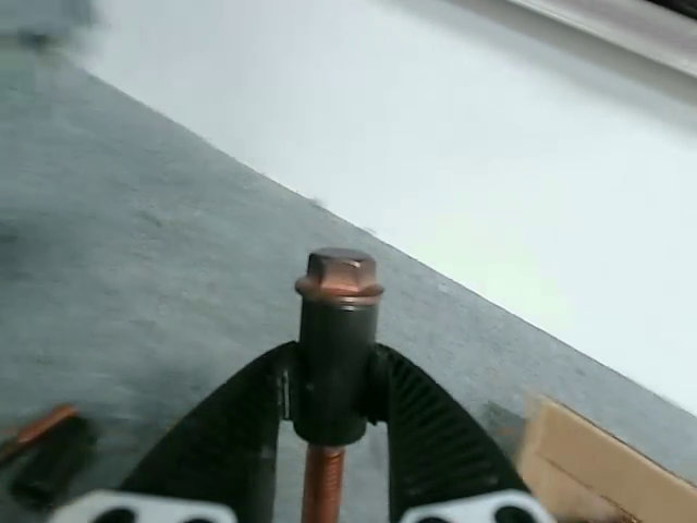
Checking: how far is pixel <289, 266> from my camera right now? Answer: 15.6 inches
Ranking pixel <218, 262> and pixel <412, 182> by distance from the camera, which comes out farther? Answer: Pixel <412, 182>
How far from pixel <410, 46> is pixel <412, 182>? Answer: 4.6 inches
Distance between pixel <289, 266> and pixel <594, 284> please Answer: 10.4 inches
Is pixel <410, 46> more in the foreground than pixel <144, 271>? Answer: No
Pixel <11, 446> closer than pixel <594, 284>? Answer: Yes
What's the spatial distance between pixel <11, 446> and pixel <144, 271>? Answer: 5.8 inches
